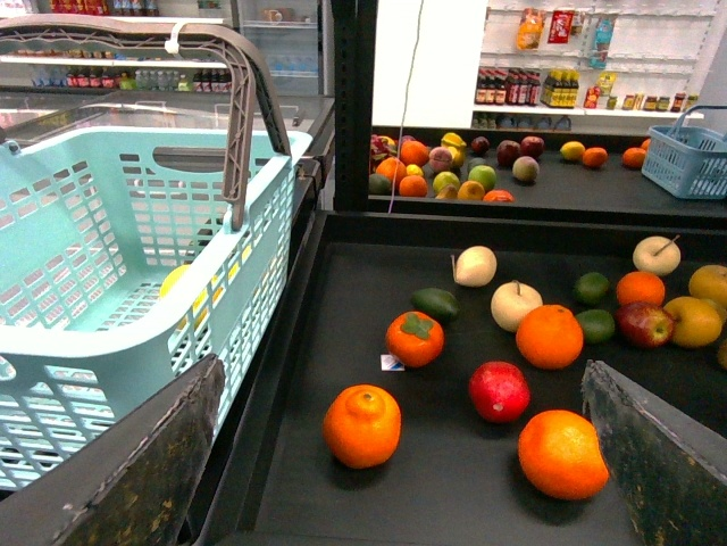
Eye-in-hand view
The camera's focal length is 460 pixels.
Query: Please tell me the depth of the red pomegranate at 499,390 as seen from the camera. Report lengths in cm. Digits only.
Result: 57.7
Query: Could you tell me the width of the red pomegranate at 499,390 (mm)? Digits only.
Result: 76
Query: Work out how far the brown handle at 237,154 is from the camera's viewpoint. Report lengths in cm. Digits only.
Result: 29.7
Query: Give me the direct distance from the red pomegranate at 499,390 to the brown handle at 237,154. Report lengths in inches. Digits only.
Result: 17.4
